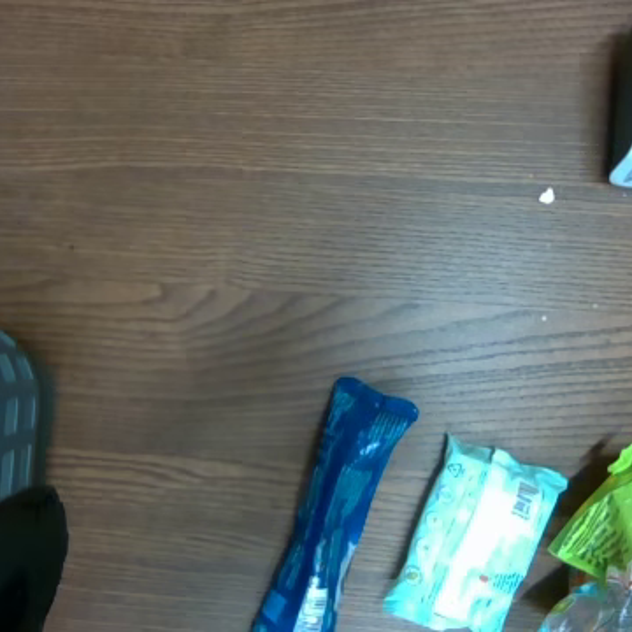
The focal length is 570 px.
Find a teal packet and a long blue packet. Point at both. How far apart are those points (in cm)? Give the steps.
Teal packet: at (492, 499), depth ≈ 37.3 cm
Long blue packet: at (373, 418), depth ≈ 37.7 cm
Gap across the image ≈ 9.4 cm
Depth gap = 37.7 − 37.3 = 0.4 cm
Straight-line distance = √(gap across the image² + depth gap²) = √(9.4² + 0.4²) = 9.4 cm
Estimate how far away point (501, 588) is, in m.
0.367
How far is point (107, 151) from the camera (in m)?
0.425
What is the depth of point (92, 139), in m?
0.426
